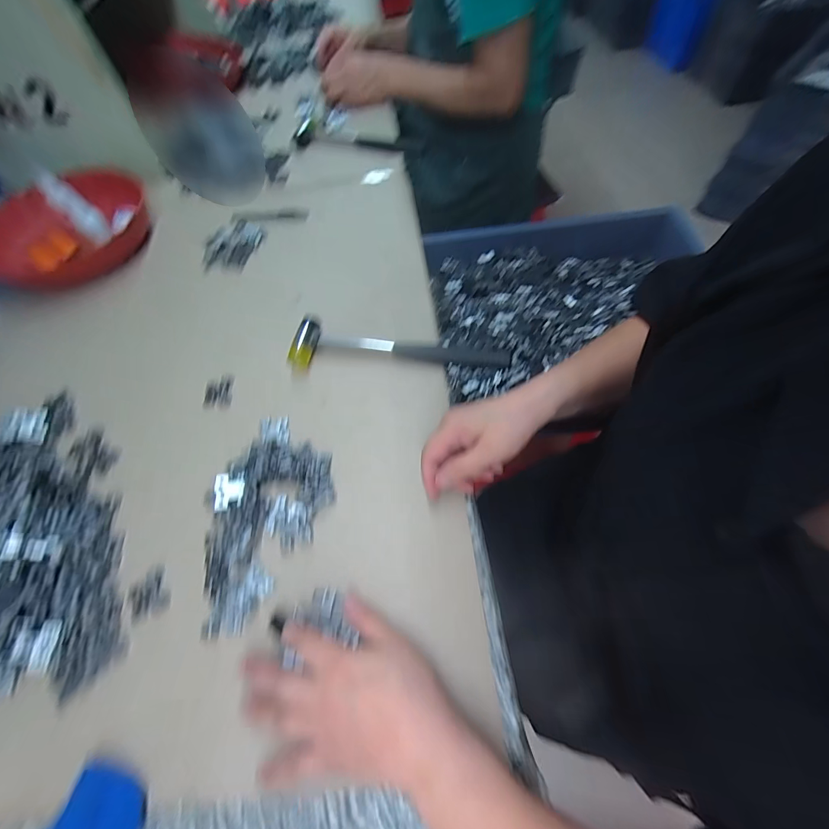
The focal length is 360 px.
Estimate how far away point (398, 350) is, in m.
0.400
